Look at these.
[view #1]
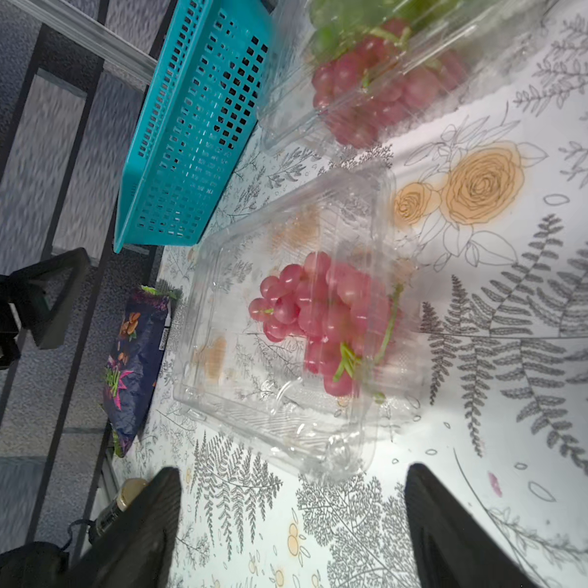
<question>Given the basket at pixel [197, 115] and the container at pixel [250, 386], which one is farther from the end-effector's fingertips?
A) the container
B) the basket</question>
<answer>B</answer>
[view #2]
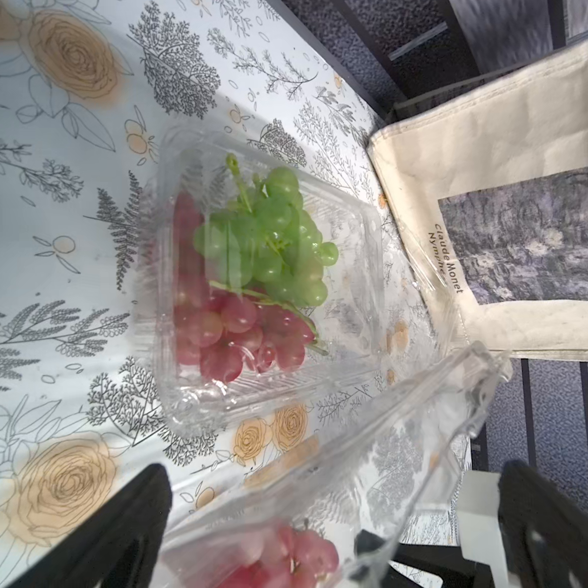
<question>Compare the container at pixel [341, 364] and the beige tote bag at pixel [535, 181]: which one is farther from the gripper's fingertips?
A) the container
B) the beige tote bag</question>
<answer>B</answer>
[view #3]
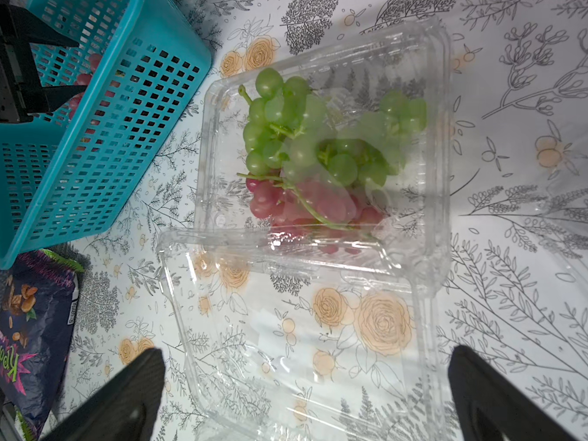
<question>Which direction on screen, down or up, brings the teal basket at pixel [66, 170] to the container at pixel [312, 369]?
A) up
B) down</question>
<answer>B</answer>
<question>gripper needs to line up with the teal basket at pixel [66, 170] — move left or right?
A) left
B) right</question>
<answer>A</answer>
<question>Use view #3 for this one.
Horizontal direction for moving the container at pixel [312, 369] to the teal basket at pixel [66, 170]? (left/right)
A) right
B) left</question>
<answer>B</answer>
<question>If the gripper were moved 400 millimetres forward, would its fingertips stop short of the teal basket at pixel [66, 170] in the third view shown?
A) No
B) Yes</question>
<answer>A</answer>
